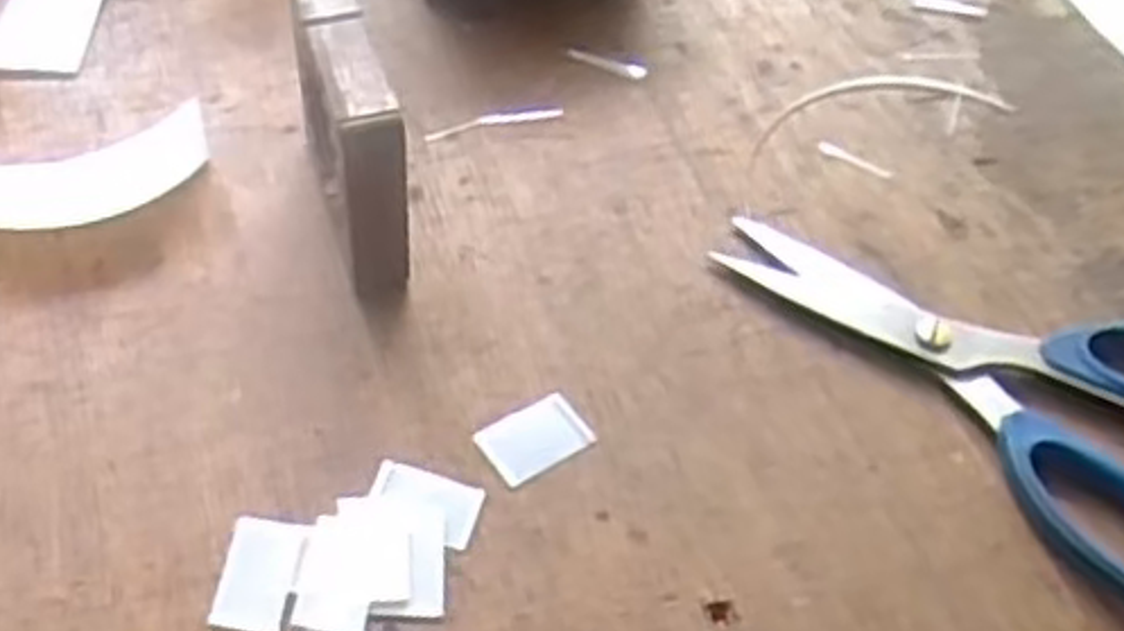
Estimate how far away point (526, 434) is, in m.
0.393
